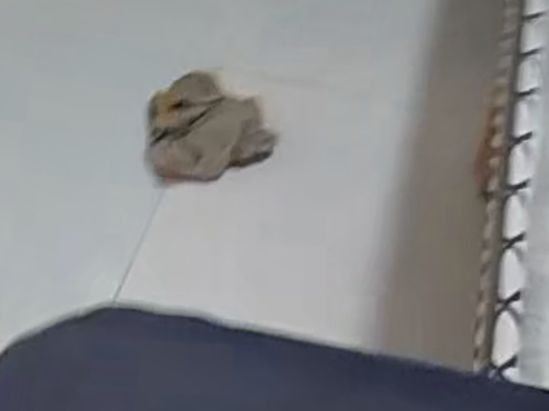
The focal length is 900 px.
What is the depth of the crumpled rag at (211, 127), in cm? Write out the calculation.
Endpoints: (146, 135), (277, 136)
True size ≈ 16.9 cm
Size in the image = √((277 - 146)² + (136 - 135)²) = 131 px
Distance = focal length · true size / size in the image = 900 · 16.9 / 131 = 116.1 cm
